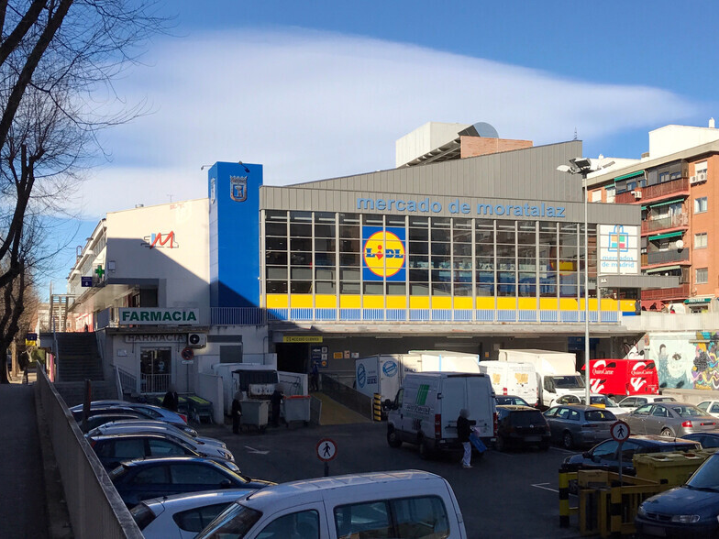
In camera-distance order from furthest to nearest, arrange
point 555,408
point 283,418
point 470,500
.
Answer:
point 283,418 > point 555,408 > point 470,500

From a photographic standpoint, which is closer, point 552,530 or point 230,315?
point 552,530

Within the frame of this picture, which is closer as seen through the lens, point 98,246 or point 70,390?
point 70,390

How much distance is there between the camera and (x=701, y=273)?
57536 mm

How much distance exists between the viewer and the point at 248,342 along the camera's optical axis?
41.4m

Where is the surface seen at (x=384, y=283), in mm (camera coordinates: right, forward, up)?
(1431, 44873, -807)

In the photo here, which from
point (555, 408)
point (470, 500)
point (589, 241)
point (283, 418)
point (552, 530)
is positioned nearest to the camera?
point (552, 530)

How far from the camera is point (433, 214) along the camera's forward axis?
4614cm

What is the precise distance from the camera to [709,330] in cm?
4373

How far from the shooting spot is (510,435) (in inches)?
960

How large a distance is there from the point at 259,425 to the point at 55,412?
44.5 feet

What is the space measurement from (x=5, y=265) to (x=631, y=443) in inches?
1939

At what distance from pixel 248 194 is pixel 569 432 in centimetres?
2348

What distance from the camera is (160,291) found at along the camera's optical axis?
4410 cm

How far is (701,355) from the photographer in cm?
4435

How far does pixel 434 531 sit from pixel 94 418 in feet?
46.9

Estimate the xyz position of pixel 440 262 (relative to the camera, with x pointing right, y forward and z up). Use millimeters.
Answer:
(4738, 46177, 402)

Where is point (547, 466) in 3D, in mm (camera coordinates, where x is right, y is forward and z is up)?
(5212, 22026, -5469)

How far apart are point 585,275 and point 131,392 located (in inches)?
1052

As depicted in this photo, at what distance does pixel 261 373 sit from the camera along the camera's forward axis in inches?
1296

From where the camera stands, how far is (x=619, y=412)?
3043cm

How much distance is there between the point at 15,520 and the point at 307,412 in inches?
810
